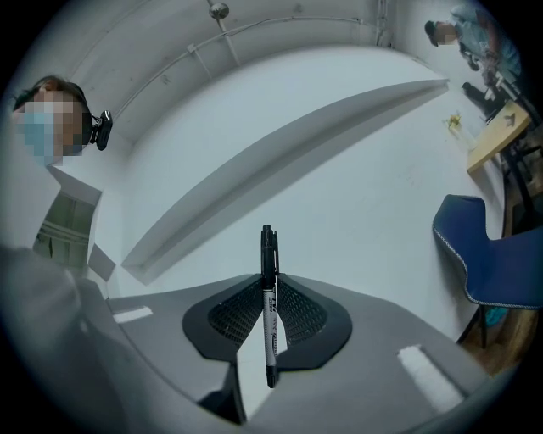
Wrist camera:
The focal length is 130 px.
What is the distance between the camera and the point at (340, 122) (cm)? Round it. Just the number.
58
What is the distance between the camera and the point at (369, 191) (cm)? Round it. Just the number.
47
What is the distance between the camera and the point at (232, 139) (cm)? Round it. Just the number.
48
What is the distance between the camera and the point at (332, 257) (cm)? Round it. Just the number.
43
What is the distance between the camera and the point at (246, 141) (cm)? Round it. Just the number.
46
